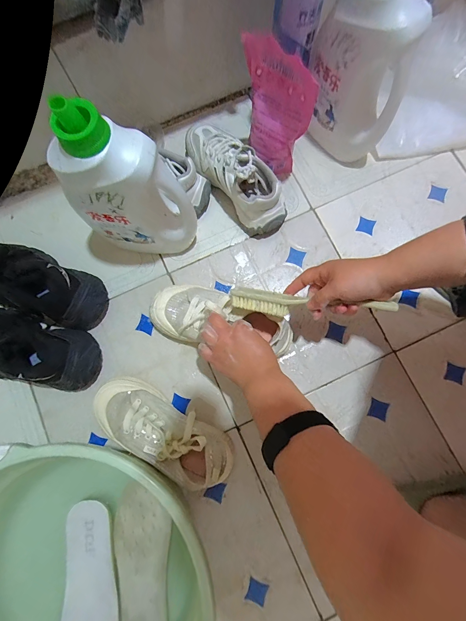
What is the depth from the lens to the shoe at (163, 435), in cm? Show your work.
Edges: (97, 391), (228, 476)
True span across the view ≈ 24.7 cm
Apparent span = √((228 - 97)² + (476 - 391)²) = 156 px
Focal length ≈ 290 px
Distance from the camera = focal length × true span / apparent span = 290 × 24.7 / 156 = 45.9 cm
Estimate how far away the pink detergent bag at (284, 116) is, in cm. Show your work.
Edges: (271, 34), (283, 180)
True span across the view ≈ 24.6 cm
Apparent span = √((283 - 271)² + (180 - 34)²) = 146 px
Distance from the camera = focal length × true span / apparent span = 290 × 24.6 / 146 = 48.9 cm
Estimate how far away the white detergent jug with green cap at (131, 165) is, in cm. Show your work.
Edges: (64, 96), (163, 254)
True span across the view ≈ 26.5 cm
Apparent span = √((163 - 64)² + (254 - 96)²) = 186 px
Distance from the camera = focal length × true span / apparent span = 290 × 26.5 / 186 = 41.3 cm
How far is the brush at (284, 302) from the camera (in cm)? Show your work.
Edges: (230, 298), (397, 311)
True span across the view ≈ 23.2 cm
Apparent span = √((397 - 230)² + (311 - 298)²) = 168 px
Distance from the camera = focal length × true span / apparent span = 290 × 23.2 / 168 = 40.0 cm
